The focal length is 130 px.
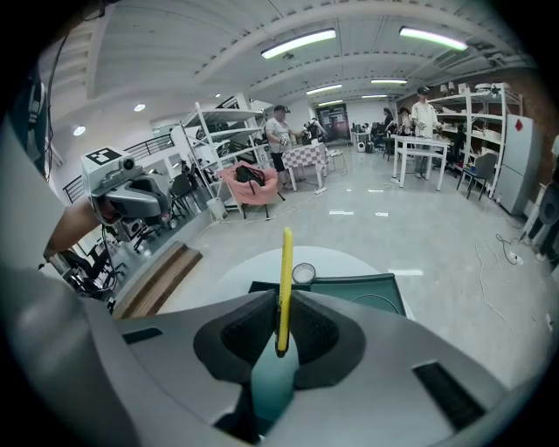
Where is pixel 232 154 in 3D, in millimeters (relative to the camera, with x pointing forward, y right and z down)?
(2206, -919, -1391)

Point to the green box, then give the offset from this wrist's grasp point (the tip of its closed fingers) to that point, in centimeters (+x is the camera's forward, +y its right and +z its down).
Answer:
(348, 289), offset (10.0, 12.5, 5.4)

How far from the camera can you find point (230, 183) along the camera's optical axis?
1981 millimetres

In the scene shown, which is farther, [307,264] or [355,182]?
[355,182]

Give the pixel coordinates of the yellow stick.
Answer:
(285, 280)

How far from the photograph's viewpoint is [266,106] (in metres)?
4.50

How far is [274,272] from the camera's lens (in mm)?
367

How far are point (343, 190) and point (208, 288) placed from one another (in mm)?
2543

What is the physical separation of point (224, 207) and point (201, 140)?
1.36 m

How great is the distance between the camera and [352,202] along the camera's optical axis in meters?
1.85

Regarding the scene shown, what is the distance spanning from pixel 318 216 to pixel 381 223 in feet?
2.67

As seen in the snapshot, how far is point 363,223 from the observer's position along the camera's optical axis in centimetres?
142.9

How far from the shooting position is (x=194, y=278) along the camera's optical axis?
146.1 cm

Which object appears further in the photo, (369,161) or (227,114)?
(369,161)

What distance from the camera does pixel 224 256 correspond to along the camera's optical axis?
166.3 centimetres

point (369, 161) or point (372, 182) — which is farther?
point (369, 161)

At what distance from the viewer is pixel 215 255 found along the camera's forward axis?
1.73 meters

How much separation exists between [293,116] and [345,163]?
3403 mm

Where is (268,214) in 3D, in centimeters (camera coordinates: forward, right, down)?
(225.2, -22.6, -25.1)
